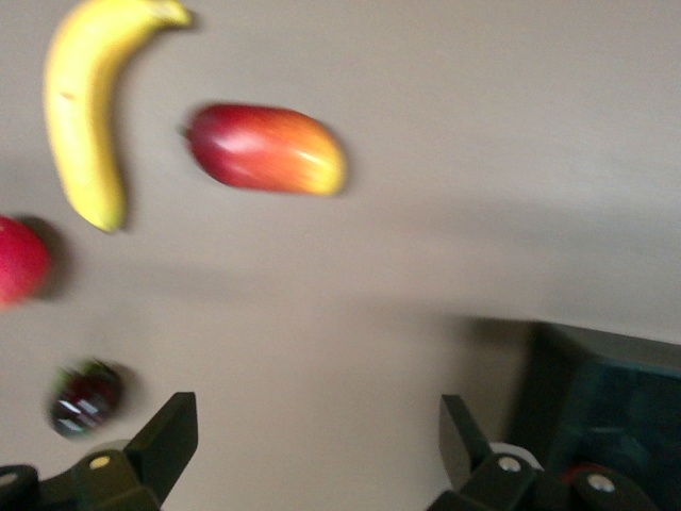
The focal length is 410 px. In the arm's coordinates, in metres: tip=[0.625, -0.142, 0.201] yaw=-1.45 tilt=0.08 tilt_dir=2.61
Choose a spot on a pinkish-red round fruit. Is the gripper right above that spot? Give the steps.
Pinkish-red round fruit: pixel (16, 261)
Going straight down, the gripper lands at: (343, 295)
Gap right in the image ≈ -0.258 m
Gap up in the image ≈ 0.040 m
Image right, in the arm's axes = (cos(yaw), sin(yaw)) = (cos(-1.45), sin(-1.45)) = (0.121, -0.993)
Image up, in the arm's axes = (-sin(yaw), cos(yaw)) = (0.993, 0.121)
Move = gap right * image right + gap up * image up = -0.258 * (0.121, -0.993) + 0.040 * (0.993, 0.121) = (0.009, 0.261) m
Target = tip + move = (0.625, -0.142) + (0.009, 0.261) = (0.634, 0.119) m
Distance to move = sqrt(0.009^2 + 0.261^2) = 0.261 m
Lined up (within 0.02 m)? 0.261 >= 0.02, so no
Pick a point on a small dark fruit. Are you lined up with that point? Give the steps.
Small dark fruit: pixel (82, 398)
Going straight down, the gripper lands at: (343, 295)
Gap right in the image ≈ -0.223 m
Gap up in the image ≈ -0.080 m
Image right, in the arm's axes = (cos(yaw), sin(yaw)) = (cos(-1.45), sin(-1.45)) = (0.121, -0.993)
Image up, in the arm's axes = (-sin(yaw), cos(yaw)) = (0.993, 0.121)
Move = gap right * image right + gap up * image up = -0.223 * (0.121, -0.993) + (-0.080) * (0.993, 0.121) = (-0.106, 0.212) m
Target = tip + move = (0.625, -0.142) + (-0.106, 0.212) = (0.519, 0.070) m
Distance to move = sqrt((-0.106)^2 + 0.212^2) = 0.237 m
Lined up (within 0.02 m)? 0.237 >= 0.02, so no
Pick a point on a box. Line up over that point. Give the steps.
Box: pixel (607, 394)
Going straight down, the gripper lands at: (343, 295)
Gap right in the image ≈ 0.236 m
Gap up in the image ≈ -0.094 m
Image right, in the arm's axes = (cos(yaw), sin(yaw)) = (cos(-1.45), sin(-1.45)) = (0.121, -0.993)
Image up, in the arm's axes = (-sin(yaw), cos(yaw)) = (0.993, 0.121)
Move = gap right * image right + gap up * image up = 0.236 * (0.121, -0.993) + (-0.094) * (0.993, 0.121) = (-0.065, -0.246) m
Target = tip + move = (0.625, -0.142) + (-0.065, -0.246) = (0.560, -0.388) m
Distance to move = sqrt((-0.065)^2 + (-0.246)^2) = 0.254 m
Already lined up (within 0.02 m)? 0.254 >= 0.02, so no
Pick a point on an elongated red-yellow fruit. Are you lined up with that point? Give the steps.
Elongated red-yellow fruit: pixel (267, 149)
Going straight down, the gripper lands at: (343, 295)
Gap right in the image ≈ -0.049 m
Gap up in the image ≈ 0.121 m
Image right, in the arm's axes = (cos(yaw), sin(yaw)) = (cos(-1.45), sin(-1.45)) = (0.121, -0.993)
Image up, in the arm's axes = (-sin(yaw), cos(yaw)) = (0.993, 0.121)
Move = gap right * image right + gap up * image up = -0.049 * (0.121, -0.993) + 0.121 * (0.993, 0.121) = (0.114, 0.063) m
Target = tip + move = (0.625, -0.142) + (0.114, 0.063) = (0.739, -0.079) m
Distance to move = sqrt(0.114^2 + 0.063^2) = 0.130 m
Lined up (within 0.02 m)? 0.130 >= 0.02, so no
